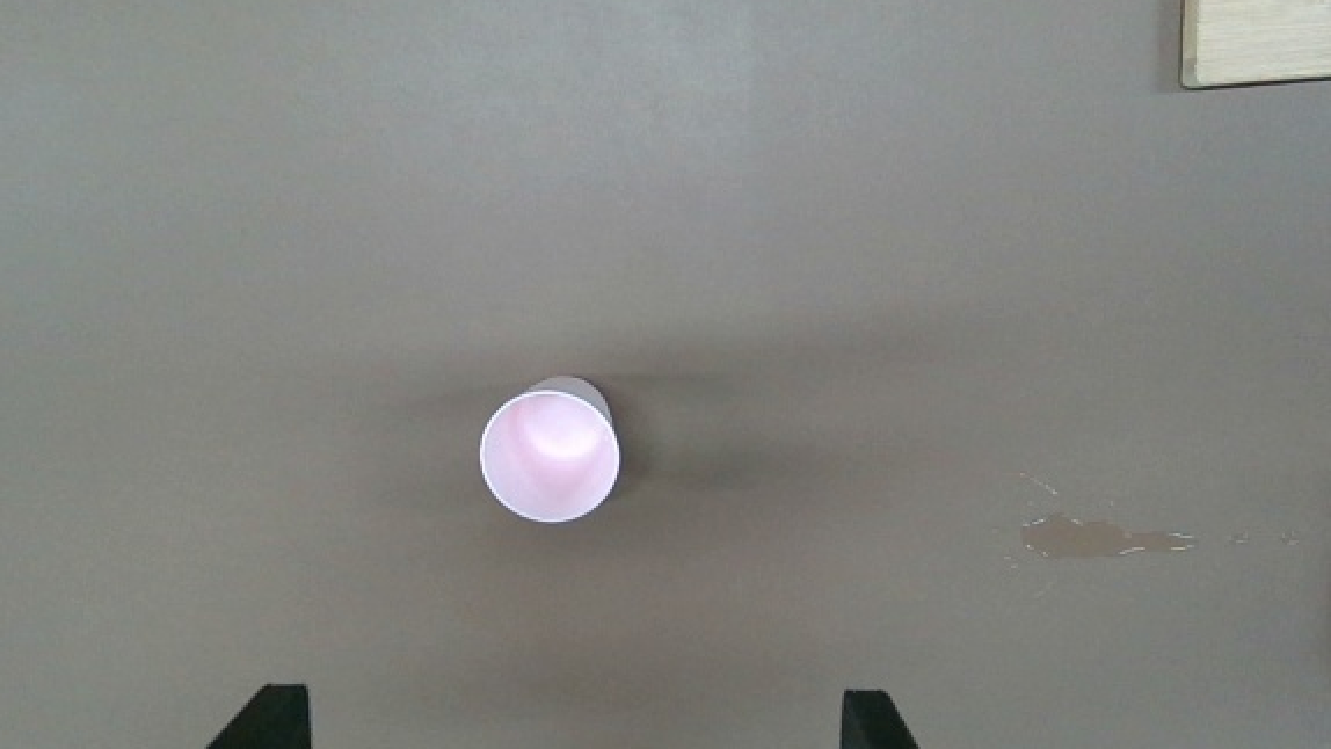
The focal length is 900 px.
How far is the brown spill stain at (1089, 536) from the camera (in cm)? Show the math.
Physical span: about 10.9 cm
Endpoints: (1023, 536), (1190, 536)
Span in the image = 1190 - 1023 = 167 px
Distance = focal length * physical span / span in the image = 900 * 10.9 / 167 = 58.7 cm
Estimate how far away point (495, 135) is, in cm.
53.3
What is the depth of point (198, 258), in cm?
55.2
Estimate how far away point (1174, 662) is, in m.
0.603
